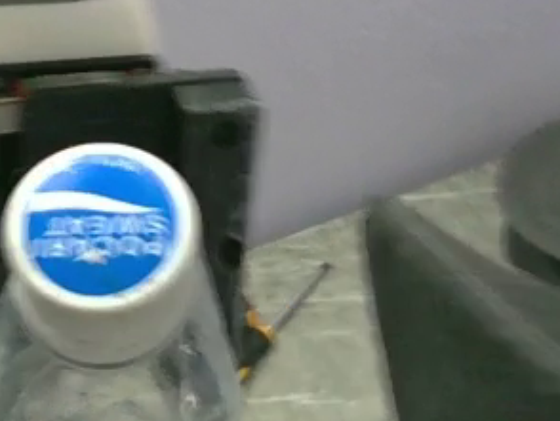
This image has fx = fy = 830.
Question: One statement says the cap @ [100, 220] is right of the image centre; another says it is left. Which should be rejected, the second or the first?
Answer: The first

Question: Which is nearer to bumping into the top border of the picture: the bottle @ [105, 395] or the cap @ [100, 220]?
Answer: The cap

